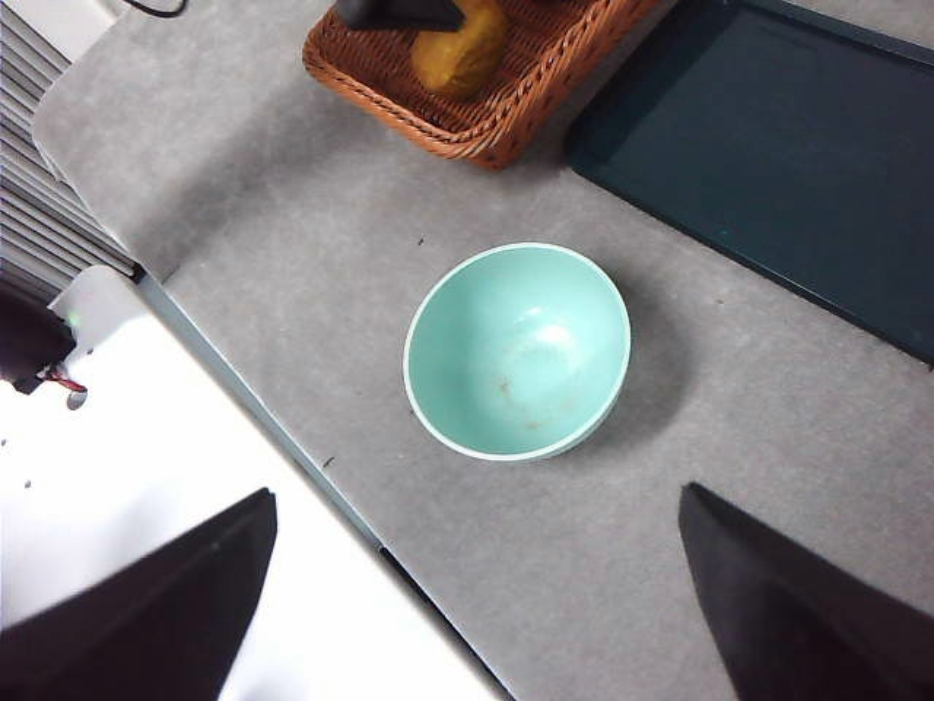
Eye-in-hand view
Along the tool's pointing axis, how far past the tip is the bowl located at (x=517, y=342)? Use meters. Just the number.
0.262

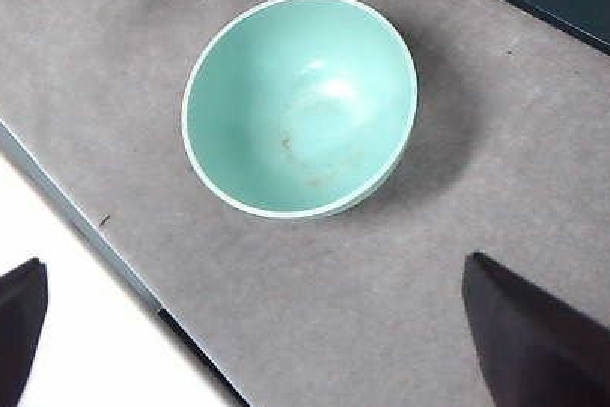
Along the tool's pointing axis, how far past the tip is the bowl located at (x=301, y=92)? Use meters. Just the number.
0.264

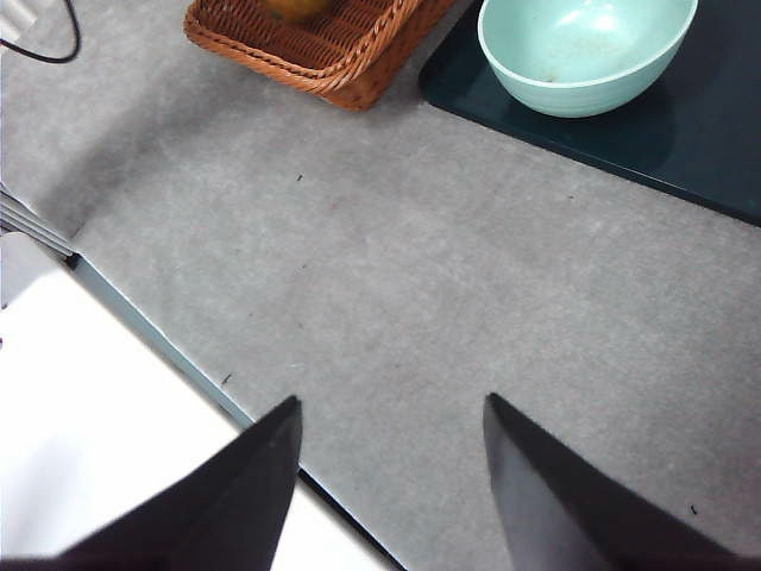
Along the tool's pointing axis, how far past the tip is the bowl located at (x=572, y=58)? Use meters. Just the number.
0.290

